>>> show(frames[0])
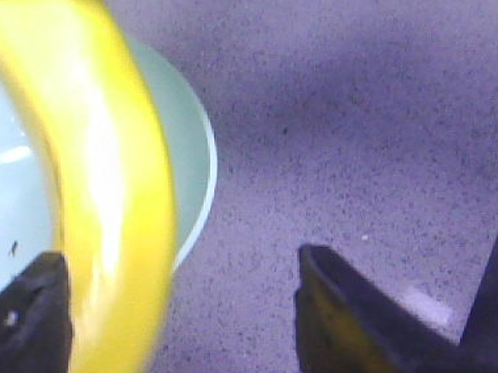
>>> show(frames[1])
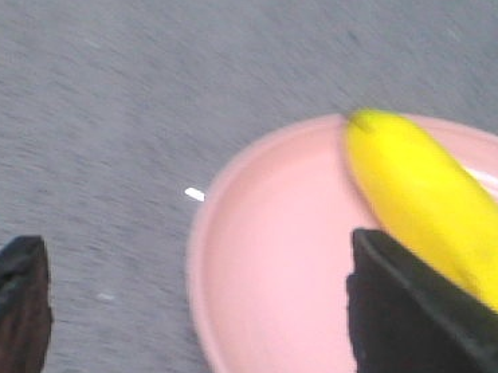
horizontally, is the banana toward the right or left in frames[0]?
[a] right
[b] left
[b]
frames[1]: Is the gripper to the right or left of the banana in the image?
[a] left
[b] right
[a]
